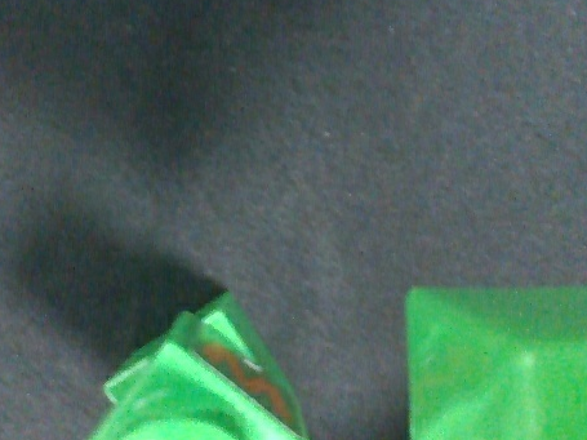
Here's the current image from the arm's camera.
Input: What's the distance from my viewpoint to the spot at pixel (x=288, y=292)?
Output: 0.206 m.
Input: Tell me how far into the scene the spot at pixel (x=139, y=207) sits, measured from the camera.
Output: 0.204 m.
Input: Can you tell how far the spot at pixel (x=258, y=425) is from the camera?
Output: 0.131 m.
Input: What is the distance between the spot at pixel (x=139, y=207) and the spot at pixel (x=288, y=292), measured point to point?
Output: 0.045 m.
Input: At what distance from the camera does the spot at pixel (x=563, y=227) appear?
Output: 0.208 m.
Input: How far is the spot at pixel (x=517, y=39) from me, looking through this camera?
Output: 0.206 m.
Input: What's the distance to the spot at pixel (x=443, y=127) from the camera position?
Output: 0.206 m.
